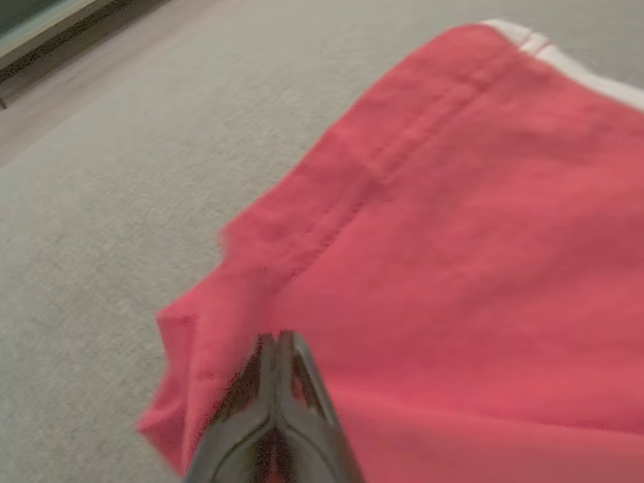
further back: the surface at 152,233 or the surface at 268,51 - the surface at 268,51
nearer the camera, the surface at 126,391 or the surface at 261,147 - the surface at 126,391
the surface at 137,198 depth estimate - 25.0 cm
